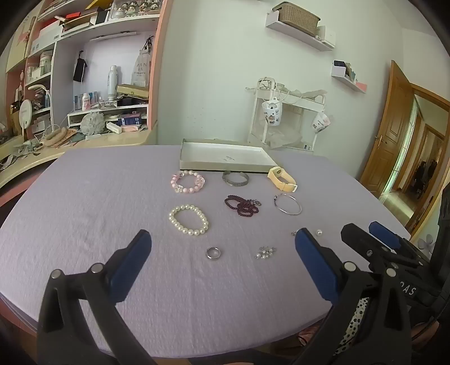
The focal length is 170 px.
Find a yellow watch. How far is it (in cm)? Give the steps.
Pixel: (281, 175)
Opposite edges: (270, 168), (293, 191)
Apparent span = sqrt((293 - 270)**2 + (191 - 168)**2) = 33 px
Real span ~ 8.5 cm
Distance = focal length * real span / apparent span = 170 * 8.5 / 33 = 43.8 cm
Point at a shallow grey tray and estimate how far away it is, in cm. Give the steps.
Pixel: (225, 157)
Opposite edges: (180, 154), (274, 161)
Apparent span = sqrt((274 - 180)**2 + (161 - 154)**2) = 94 px
Real span ~ 30.5 cm
Distance = focal length * real span / apparent span = 170 * 30.5 / 94 = 55.2 cm
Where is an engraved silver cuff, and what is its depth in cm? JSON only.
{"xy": [235, 178], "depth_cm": 44.1}
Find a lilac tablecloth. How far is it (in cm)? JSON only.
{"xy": [84, 202], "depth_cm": 27.2}
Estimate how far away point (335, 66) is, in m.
0.926
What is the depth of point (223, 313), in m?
0.165
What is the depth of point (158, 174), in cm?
40.4
